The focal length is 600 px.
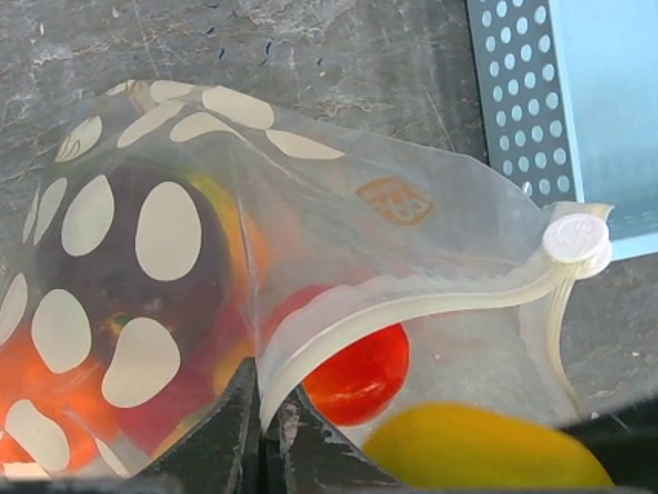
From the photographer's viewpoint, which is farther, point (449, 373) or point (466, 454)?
point (449, 373)

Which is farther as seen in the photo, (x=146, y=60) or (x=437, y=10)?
(x=437, y=10)

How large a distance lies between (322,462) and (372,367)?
159 mm

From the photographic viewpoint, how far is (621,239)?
0.339 m

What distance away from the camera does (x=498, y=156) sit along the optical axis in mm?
389

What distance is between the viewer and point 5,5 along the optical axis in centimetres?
30.3

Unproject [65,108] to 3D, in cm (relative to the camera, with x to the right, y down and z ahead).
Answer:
(-14.0, -7.4, 31.2)

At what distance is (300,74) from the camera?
14.11 inches

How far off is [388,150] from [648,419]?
0.238m

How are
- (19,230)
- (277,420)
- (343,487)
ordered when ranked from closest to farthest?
1. (343,487)
2. (277,420)
3. (19,230)

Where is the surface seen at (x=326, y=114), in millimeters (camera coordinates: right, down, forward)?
(-2, -78, 364)

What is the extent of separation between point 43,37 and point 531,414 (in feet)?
1.243

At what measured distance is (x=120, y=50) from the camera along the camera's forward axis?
1.058 feet

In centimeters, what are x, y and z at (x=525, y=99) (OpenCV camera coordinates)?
(10.9, -8.2, 35.4)

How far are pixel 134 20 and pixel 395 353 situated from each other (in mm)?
227

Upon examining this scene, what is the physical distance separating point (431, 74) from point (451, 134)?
3.9 cm

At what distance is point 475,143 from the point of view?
0.400 meters

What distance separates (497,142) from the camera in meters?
0.388

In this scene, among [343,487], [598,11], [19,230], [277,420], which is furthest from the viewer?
[598,11]

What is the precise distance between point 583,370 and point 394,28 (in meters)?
0.264

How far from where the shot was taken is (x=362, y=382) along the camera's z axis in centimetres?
23.7

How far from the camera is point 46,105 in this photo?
1.014 feet

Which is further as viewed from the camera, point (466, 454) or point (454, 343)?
point (454, 343)
